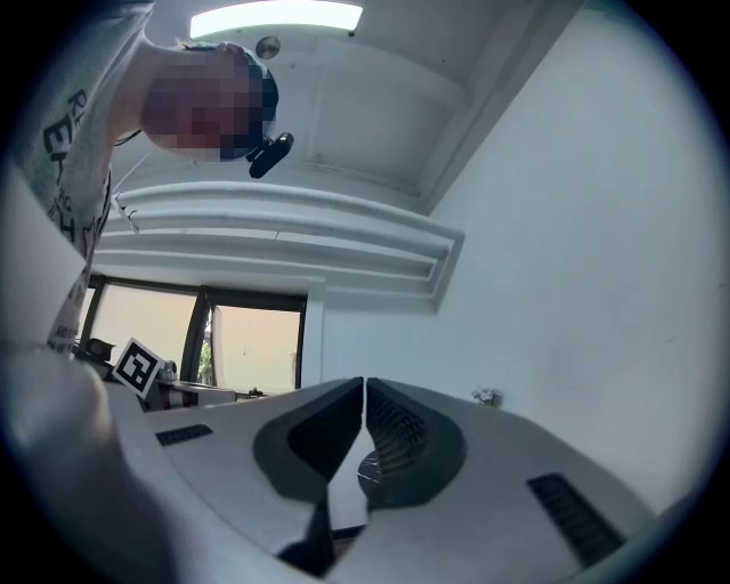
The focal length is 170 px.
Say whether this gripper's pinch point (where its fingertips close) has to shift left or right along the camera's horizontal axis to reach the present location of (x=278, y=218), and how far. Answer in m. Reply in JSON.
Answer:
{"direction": "left", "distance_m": 0.541}

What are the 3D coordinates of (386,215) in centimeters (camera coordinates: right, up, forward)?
(11.4, 45.5, 98.0)

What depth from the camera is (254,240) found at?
1.090m

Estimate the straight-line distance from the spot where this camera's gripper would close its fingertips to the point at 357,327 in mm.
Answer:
1076

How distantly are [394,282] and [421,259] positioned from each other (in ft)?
1.068

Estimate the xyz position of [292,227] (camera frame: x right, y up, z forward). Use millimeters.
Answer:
(-472, 399, 1001)

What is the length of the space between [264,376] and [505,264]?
1906 mm

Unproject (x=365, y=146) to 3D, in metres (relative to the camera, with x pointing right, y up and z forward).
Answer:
(-0.018, 1.657, 1.636)

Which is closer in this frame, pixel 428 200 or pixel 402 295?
pixel 402 295

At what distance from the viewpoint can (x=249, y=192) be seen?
0.756 m

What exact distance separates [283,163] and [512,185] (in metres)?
2.223

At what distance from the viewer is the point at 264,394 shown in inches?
45.60

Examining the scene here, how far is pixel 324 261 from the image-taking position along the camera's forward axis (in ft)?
4.334

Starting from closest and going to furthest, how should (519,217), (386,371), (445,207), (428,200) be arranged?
(519,217) → (386,371) → (445,207) → (428,200)

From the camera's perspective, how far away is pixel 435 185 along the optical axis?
1.720 m

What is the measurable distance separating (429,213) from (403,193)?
2.078ft

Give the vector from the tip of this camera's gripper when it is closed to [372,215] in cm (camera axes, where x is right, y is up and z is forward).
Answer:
(3.8, 50.5, 87.0)

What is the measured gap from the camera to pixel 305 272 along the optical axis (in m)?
1.178

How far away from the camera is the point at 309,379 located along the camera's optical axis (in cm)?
88.6

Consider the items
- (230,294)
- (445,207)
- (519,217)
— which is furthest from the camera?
(445,207)

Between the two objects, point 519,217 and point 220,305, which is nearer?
point 519,217

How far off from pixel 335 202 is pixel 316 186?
100.7 cm

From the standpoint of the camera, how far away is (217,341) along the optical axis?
116.0cm

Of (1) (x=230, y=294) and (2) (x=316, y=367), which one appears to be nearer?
(2) (x=316, y=367)

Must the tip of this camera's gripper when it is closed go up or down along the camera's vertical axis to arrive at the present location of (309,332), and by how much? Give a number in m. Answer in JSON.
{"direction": "down", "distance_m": 0.204}

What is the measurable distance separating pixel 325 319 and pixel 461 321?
94.3 cm

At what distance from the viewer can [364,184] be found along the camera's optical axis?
1.861 m
